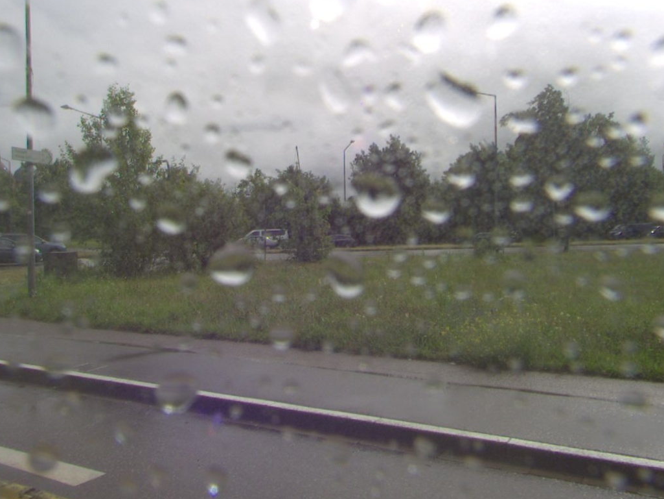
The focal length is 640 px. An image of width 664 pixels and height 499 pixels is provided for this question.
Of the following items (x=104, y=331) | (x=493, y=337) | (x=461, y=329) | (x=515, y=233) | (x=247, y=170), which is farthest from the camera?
(x=515, y=233)

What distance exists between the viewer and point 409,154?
63.1 metres

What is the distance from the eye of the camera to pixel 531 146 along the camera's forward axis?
42268 millimetres

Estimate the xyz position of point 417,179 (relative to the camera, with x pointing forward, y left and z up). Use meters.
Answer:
(67.74, -8.93, 7.09)

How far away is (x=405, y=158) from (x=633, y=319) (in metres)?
55.4

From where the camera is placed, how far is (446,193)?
8048 centimetres

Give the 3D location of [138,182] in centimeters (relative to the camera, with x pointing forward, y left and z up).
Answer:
(2027, 630, 212)

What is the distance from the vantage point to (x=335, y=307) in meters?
9.97

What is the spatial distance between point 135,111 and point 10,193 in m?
56.3

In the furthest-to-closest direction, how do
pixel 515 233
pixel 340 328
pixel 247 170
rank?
pixel 515 233 > pixel 247 170 > pixel 340 328

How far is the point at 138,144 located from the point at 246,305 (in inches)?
456

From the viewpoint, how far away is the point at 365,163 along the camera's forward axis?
6592 centimetres

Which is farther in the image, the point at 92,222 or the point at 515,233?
the point at 515,233

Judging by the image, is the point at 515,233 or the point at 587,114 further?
the point at 515,233

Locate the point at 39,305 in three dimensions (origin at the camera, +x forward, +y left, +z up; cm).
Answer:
(1122, 533, -98)

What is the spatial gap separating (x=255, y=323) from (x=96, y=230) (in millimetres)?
11295

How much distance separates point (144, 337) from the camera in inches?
351

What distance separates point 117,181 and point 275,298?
33.4 ft

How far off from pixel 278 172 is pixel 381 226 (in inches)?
580

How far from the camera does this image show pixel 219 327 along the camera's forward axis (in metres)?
8.84

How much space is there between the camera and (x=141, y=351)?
783 centimetres

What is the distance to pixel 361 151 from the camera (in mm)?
66492

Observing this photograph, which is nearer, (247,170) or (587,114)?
(587,114)
